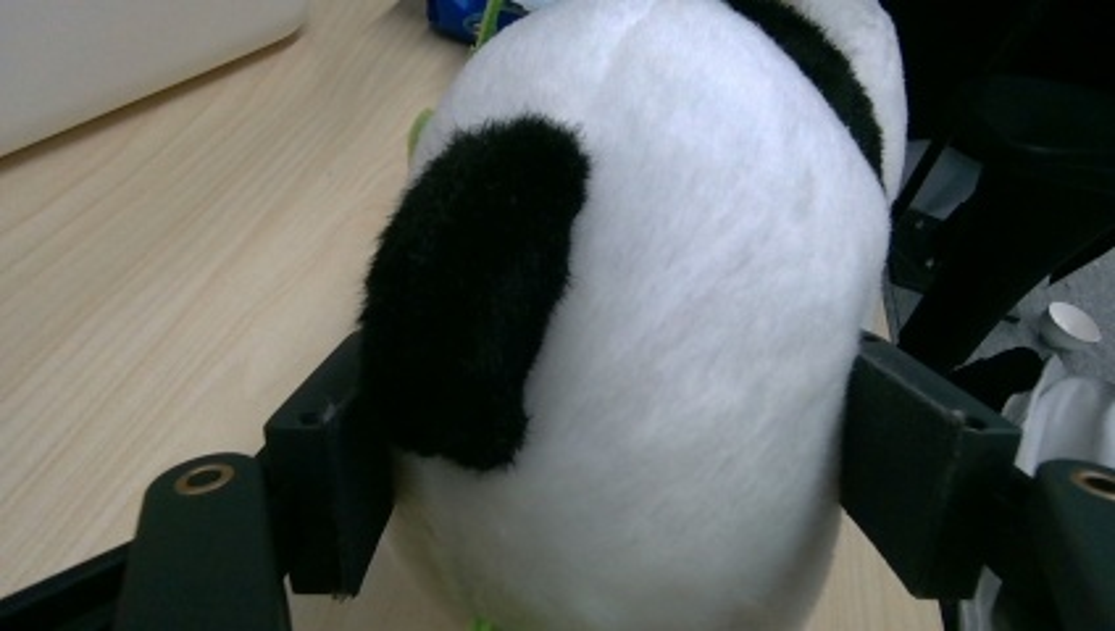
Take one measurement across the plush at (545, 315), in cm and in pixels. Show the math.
Physical span ≈ 6.7 cm
Edges: (361, 315), (866, 315)
Span in the image = 866 − 361 = 505 px
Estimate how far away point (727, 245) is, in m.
0.07
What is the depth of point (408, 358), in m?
0.07
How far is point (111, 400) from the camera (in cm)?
18.8
